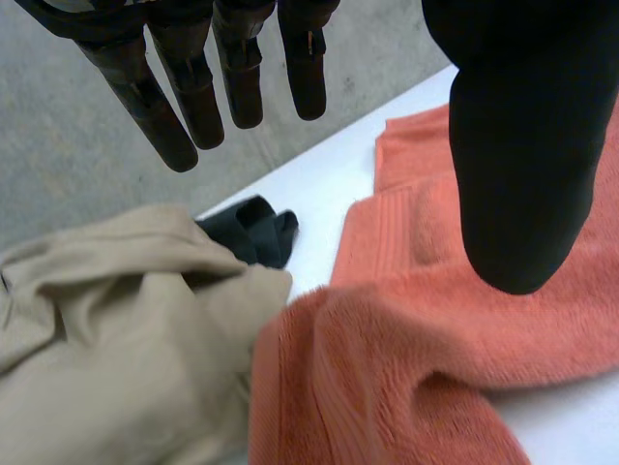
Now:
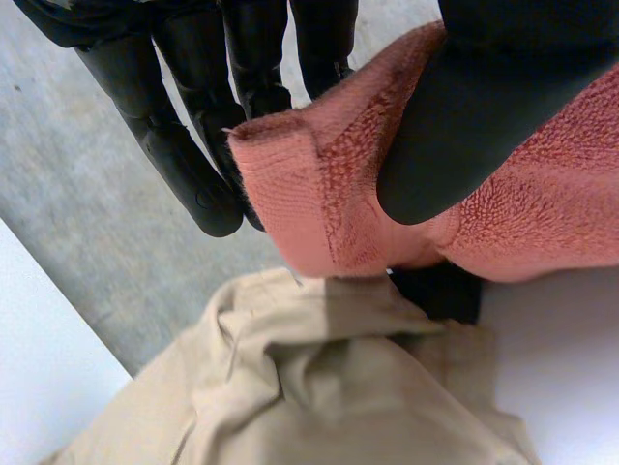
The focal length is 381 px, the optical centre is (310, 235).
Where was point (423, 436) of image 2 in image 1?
[172, 351]
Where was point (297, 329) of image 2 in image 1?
[78, 269]
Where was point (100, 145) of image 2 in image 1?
out of view
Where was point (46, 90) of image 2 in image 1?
out of view
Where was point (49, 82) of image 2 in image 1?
out of view
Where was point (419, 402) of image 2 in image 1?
[182, 325]
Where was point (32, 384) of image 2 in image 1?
out of view
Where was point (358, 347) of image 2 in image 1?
[147, 281]
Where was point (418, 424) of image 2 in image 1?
[171, 343]
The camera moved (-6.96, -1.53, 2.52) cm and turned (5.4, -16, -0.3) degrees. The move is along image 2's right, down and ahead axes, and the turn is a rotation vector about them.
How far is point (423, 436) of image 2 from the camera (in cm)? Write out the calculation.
Same point in image 1: (172, 351)
Lens distortion: small
Corrected for the turn = (172, 351) rotated by (-5.4, 16, 0.3) degrees = (281, 383)
Disparity in x = 281 - 423 = -142 px
Pixels from centre = 281 - 310 = -29 px
Depth = (focal length × move right - pixels from centre × move ahead) / disparity = (381 × (-6.96) - (-29) × 2.52) / (-142) = (-2651.76 - (-73.08)) / (-142) = -2578.68 / (-142) = 18.2 cm
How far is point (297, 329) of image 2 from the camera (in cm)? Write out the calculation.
Same point in image 1: (78, 269)
Lens distortion: small
Corrected for the turn = (78, 269) rotated by (-5.4, 16, 0.3) degrees = (204, 299)
Disparity in x = 204 - 297 = -93 px
Pixels from centre = 204 - 310 = -106 px
Depth = (focal length × move right - pixels from centre × move ahead) / disparity = (381 × (-6.96) - (-106) × 2.52) / (-93) = (-2651.76 - (-267.12)) / (-93) = -2384.64 / (-93) = 25.6 cm
